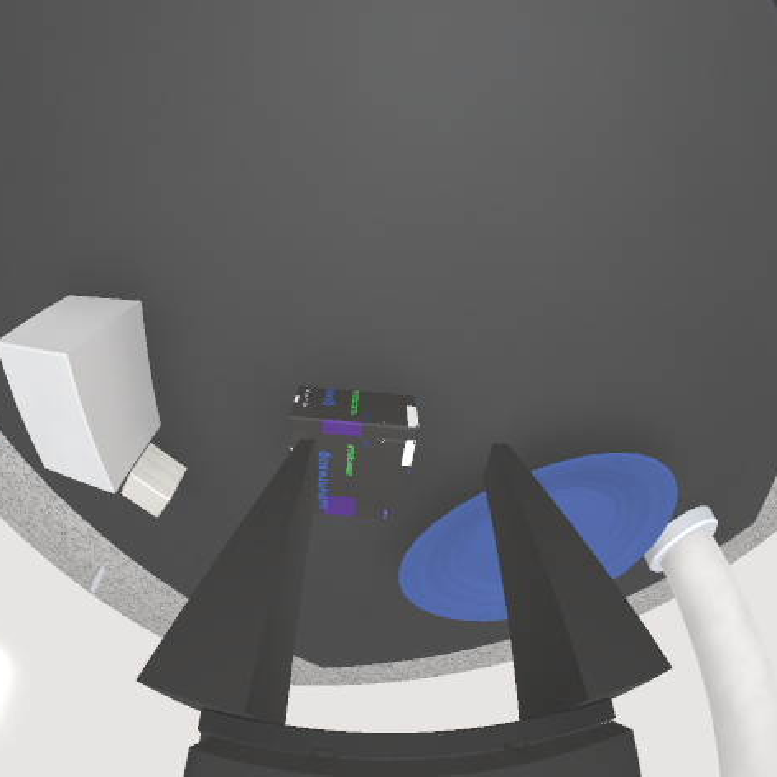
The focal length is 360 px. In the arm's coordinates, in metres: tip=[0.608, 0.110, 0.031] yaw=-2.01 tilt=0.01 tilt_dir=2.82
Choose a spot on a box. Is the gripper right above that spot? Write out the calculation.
Box: pixel (358, 448)
Spot straight below the gripper: (398, 375)
Gap right in the image: about -0.019 m
Gap up in the image: about -0.023 m
Image right, in the arm's axes = (cos(yaw), sin(yaw)) = (cos(-2.01), sin(-2.01)) = (-0.425, -0.905)
Image up, in the arm's axes = (-sin(yaw), cos(yaw)) = (0.905, -0.425)
Move = gap right * image right + gap up * image up = -0.019 * (-0.425, -0.905) + (-0.023) * (0.905, -0.425) = (-0.013, 0.027) m
New position = tip + move = (0.608, 0.110) + (-0.013, 0.027) = (0.595, 0.137) m
Distance to move = sqrt((-0.013)^2 + 0.027^2) = 0.030 m
Lined up (within 0.02 m)? 0.030 >= 0.02, so no
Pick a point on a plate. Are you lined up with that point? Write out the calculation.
Plate: pixel (588, 496)
Spot straight below the gripper: (398, 375)
Gap right in the image: about 0.142 m
Gap up in the image: about -0.090 m
Image right, in the arm's axes = (cos(yaw), sin(yaw)) = (cos(-2.01), sin(-2.01)) = (-0.425, -0.905)
Image up, in the arm's axes = (-sin(yaw), cos(yaw)) = (0.905, -0.425)
Move = gap right * image right + gap up * image up = 0.142 * (-0.425, -0.905) + (-0.090) * (0.905, -0.425) = (-0.142, -0.090) m
New position = tip + move = (0.608, 0.110) + (-0.142, -0.090) = (0.466, 0.020) m
Distance to move = sqrt((-0.142)^2 + (-0.090)^2) = 0.168 m
Lined up (within 0.02 m)? 0.168 >= 0.02, so no
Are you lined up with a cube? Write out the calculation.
Cube: pixel (153, 479)
Spot straight below the gripper: (398, 375)
Gap right in the image: about -0.147 m
Gap up in the image: about -0.064 m
Image right, in the arm's axes = (cos(yaw), sin(yaw)) = (cos(-2.01), sin(-2.01)) = (-0.425, -0.905)
Image up, in the arm's axes = (-sin(yaw), cos(yaw)) = (0.905, -0.425)
Move = gap right * image right + gap up * image up = -0.147 * (-0.425, -0.905) + (-0.064) * (0.905, -0.425) = (0.005, 0.160) m
New position = tip + move = (0.608, 0.110) + (0.005, 0.160) = (0.613, 0.270) m
Distance to move = sqrt(0.005^2 + 0.160^2) = 0.160 m
Lined up (within 0.02 m)? 0.160 >= 0.02, so no
